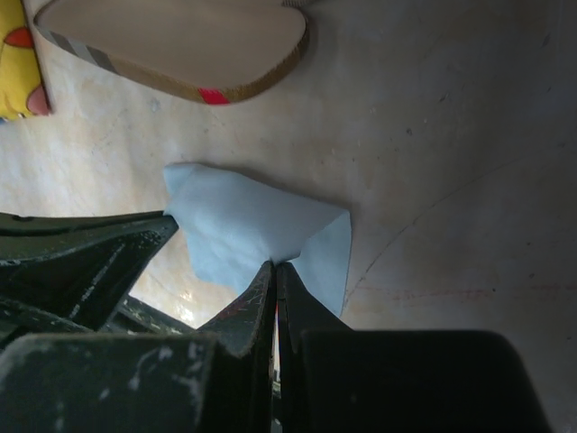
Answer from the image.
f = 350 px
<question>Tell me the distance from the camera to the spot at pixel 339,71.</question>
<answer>About 15.3 centimetres.</answer>
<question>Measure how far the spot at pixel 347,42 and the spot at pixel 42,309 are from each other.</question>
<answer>roughly 19.4 centimetres</answer>
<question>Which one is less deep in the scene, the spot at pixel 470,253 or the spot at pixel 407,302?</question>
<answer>The spot at pixel 470,253, it seems.</answer>
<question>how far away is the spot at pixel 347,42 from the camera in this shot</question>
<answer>Maybe 14.8 centimetres.</answer>
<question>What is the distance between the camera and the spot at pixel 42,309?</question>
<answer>Roughly 17.7 centimetres from the viewpoint.</answer>
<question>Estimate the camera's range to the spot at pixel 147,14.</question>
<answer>The spot at pixel 147,14 sits about 19.9 centimetres away.</answer>
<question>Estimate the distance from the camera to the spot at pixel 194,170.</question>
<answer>21.3 centimetres from the camera.</answer>
